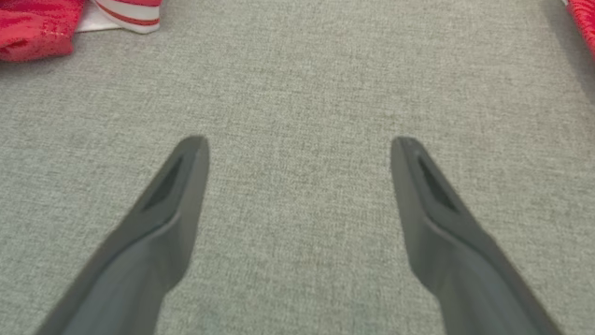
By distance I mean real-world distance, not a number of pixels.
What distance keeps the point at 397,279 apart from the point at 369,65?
0.339 feet

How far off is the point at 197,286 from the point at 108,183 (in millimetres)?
57

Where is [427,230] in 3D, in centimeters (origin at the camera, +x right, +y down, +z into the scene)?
(2.3, 1.1, 8.2)

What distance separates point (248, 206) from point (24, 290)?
8.1cm

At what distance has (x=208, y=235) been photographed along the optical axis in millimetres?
165

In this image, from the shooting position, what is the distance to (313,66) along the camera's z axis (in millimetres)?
214

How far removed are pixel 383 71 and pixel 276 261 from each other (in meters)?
0.104

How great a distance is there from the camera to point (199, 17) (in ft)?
0.792

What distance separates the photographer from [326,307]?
0.497ft

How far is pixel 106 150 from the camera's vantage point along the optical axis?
0.187m

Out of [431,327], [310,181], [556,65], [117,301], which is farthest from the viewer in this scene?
[556,65]

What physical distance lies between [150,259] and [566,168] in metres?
0.164

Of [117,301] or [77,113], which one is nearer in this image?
[117,301]

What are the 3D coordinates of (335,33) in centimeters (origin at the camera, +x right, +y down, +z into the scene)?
(2.0, -6.9, 22.9)

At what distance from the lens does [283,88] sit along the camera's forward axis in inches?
8.09

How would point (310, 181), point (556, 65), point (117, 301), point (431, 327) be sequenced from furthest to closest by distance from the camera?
point (556, 65) > point (310, 181) > point (431, 327) > point (117, 301)

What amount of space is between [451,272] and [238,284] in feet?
0.303

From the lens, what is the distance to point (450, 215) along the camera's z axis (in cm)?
8.2

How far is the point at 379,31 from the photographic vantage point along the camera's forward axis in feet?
0.751

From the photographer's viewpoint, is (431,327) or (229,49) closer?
(431,327)

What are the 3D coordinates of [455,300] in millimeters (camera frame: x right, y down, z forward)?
(26, 22, 77)

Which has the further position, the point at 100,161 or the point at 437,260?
the point at 100,161

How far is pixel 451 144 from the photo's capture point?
0.606 ft
